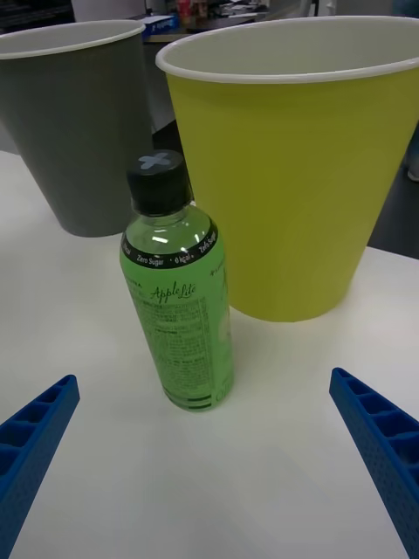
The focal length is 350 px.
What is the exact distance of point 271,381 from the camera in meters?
0.302

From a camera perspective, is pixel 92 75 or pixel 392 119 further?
pixel 92 75

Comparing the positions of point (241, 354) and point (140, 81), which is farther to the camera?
point (140, 81)

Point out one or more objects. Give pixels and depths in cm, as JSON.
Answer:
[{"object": "plastic bottle", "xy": [178, 288], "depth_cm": 18.7}]

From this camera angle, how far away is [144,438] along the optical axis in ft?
0.904

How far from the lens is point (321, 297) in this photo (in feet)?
1.074

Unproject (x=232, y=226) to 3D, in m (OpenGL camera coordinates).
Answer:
(0.022, 0.045, -0.281)

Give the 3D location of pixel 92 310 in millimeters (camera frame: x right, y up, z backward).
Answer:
(-128, -32, -387)

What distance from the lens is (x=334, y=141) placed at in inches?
8.12

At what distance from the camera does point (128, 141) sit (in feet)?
1.371

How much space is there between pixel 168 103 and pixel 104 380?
9.526 feet

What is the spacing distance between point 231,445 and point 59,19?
1.913 meters

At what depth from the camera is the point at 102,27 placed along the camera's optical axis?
0.460 m

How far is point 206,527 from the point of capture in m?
0.227

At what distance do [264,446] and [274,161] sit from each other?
0.208 m

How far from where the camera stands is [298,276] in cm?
29.9

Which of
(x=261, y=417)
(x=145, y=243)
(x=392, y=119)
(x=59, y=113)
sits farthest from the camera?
(x=59, y=113)
